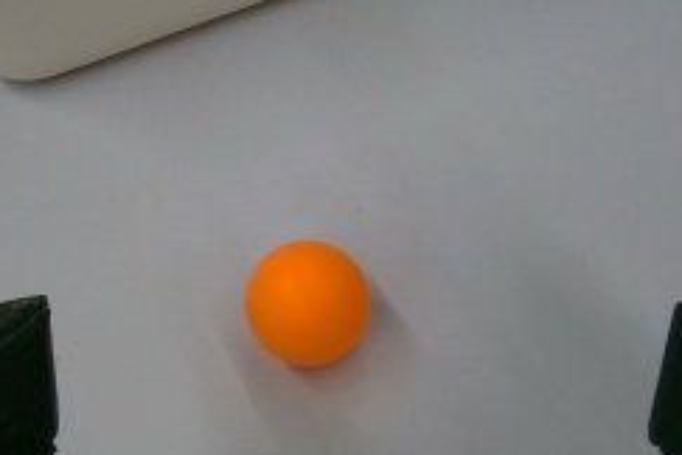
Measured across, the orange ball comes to 38mm.
